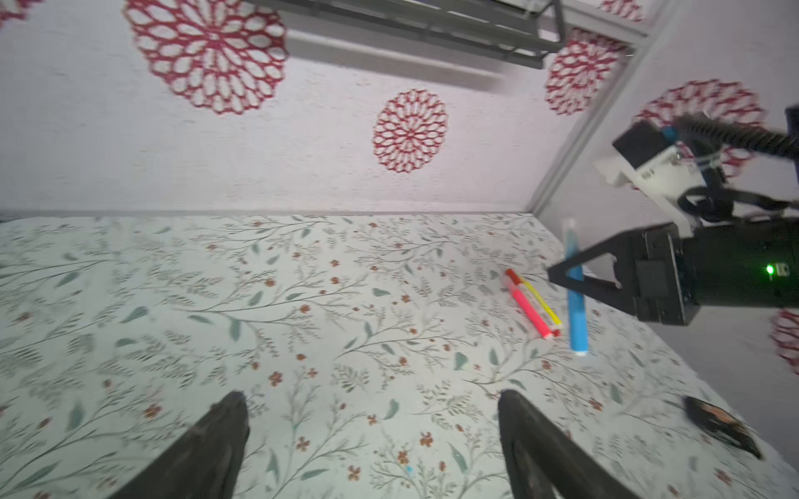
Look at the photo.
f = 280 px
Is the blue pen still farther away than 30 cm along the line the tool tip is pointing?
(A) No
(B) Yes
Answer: (A)
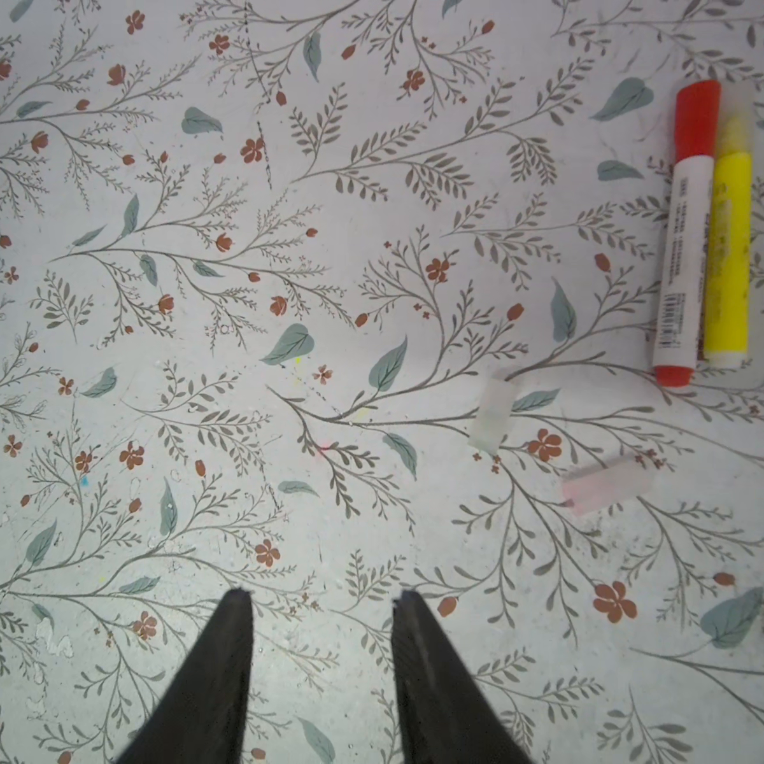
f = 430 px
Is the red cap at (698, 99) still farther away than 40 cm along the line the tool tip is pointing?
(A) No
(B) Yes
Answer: (A)
